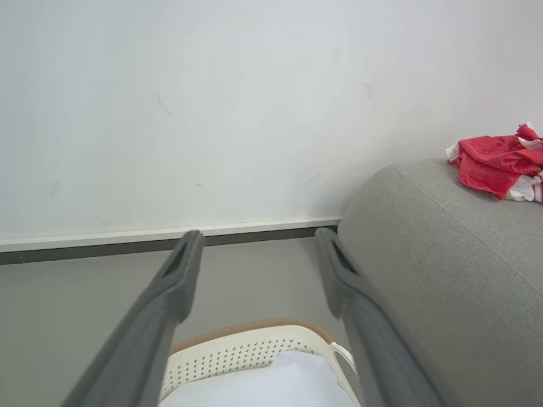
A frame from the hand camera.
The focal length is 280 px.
camera-to-spot at pixel column 162, row 246 distance:
26.8 inches
the spot at pixel column 133, row 172 z-depth:
21.4 inches
nearer to lens (the spot at pixel column 403, row 346 / the spot at pixel column 308, row 72):
the spot at pixel column 403, row 346
